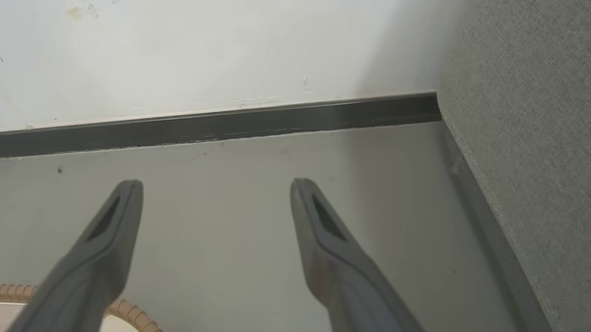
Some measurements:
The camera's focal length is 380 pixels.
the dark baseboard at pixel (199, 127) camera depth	49 centimeters.
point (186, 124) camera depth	49 centimeters.
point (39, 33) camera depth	38 centimeters.
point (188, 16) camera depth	39 centimeters.
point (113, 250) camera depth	8 centimeters.
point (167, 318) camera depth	36 centimeters.
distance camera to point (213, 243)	41 centimeters.
